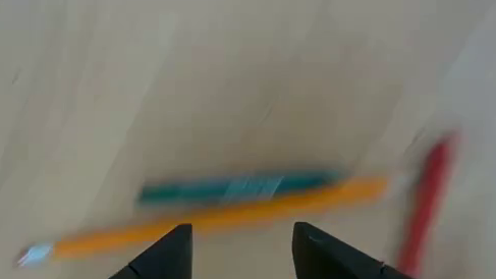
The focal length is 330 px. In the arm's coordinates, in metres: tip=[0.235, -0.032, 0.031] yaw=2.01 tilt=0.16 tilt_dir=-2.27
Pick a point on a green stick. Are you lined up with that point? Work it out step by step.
Green stick: pixel (238, 187)
Going straight down, the gripper lands at: (239, 206)
Offset right in the image ≈ 0.000 m
Offset up in the image ≈ 0.009 m
Image right, in the arm's axes = (cos(yaw), sin(yaw)) = (cos(2.01), sin(2.01)) = (-0.425, 0.905)
Image up, in the arm's axes = (-sin(yaw), cos(yaw)) = (-0.905, -0.425)
Move = offset right × image right + offset up × image up = 0.000 × (-0.425, 0.905) + 0.009 × (-0.905, -0.425) = (-0.008, -0.004) m
New position = tip + move = (0.235, -0.032) + (-0.008, -0.004) = (0.227, -0.036) m
Distance to move = √((-0.008)² + (-0.004)²) = 0.009 m
Lined up (within 0.02 m)? 0.009 < 0.02, so yes
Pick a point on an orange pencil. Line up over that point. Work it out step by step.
Orange pencil: pixel (209, 217)
Going straight down, the gripper lands at: (239, 206)
Offset right in the image ≈ -0.014 m
Offset up in the image ≈ -0.006 m
Image right, in the arm's axes = (cos(yaw), sin(yaw)) = (cos(2.01), sin(2.01)) = (-0.425, 0.905)
Image up, in the arm's axes = (-sin(yaw), cos(yaw)) = (-0.905, -0.425)
Move = offset right × image right + offset up × image up = -0.014 × (-0.425, 0.905) + (-0.006) × (-0.905, -0.425) = (0.011, -0.010) m
New position = tip + move = (0.235, -0.032) + (0.011, -0.010) = (0.246, -0.042) m
Distance to move = √(0.011² + (-0.010)²) = 0.015 m
Lined up to begin with (within 0.02 m)? 0.015 < 0.02, so yes
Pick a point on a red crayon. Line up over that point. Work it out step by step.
Red crayon: pixel (426, 196)
Going straight down, the gripper lands at: (239, 206)
Offset right in the image ≈ 0.082 m
Offset up in the image ≈ 0.006 m
Image right, in the arm's axes = (cos(yaw), sin(yaw)) = (cos(2.01), sin(2.01)) = (-0.425, 0.905)
Image up, in the arm's axes = (-sin(yaw), cos(yaw)) = (-0.905, -0.425)
Move = offset right × image right + offset up × image up = 0.082 × (-0.425, 0.905) + 0.006 × (-0.905, -0.425) = (-0.040, 0.072) m
New position = tip + move = (0.235, -0.032) + (-0.040, 0.072) = (0.195, 0.040) m
Distance to move = √((-0.040)² + 0.072²) = 0.082 m
Lined up to begin with (within 0.02 m)? 0.082 ≥ 0.02, so no
